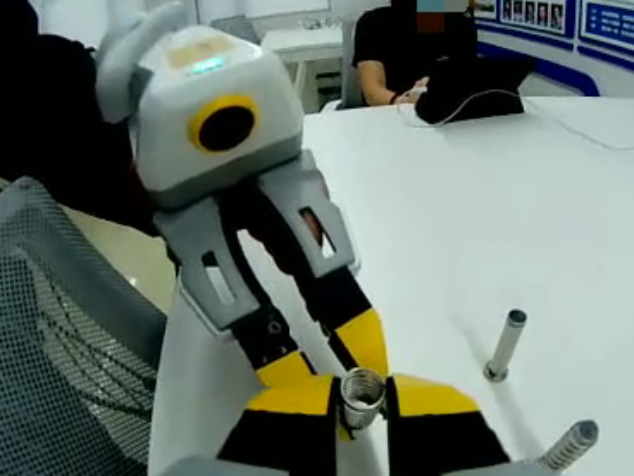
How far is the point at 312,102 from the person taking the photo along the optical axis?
2695mm

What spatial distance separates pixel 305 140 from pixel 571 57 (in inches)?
110.65

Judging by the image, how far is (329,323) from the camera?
15.3 cm

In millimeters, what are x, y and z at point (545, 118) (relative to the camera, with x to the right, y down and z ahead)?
(443, -230, 580)

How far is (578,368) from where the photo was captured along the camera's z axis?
0.625 ft

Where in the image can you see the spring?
(360, 388)

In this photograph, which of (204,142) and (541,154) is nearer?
(204,142)

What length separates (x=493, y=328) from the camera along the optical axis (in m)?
0.237

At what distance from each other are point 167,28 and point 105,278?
19.4 cm

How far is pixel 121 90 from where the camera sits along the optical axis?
0.119 meters

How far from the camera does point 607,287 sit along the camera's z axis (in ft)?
0.782

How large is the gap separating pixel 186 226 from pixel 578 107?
0.853 meters

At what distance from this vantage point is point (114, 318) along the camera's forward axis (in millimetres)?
249

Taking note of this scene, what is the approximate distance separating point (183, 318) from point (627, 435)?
33.7 cm

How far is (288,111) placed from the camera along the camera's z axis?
0.141 metres

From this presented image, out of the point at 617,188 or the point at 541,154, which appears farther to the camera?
the point at 541,154

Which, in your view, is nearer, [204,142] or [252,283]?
[204,142]

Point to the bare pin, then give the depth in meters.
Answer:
(509, 344), 0.182 meters

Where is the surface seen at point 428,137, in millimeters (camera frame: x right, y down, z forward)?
(173, -158, 536)
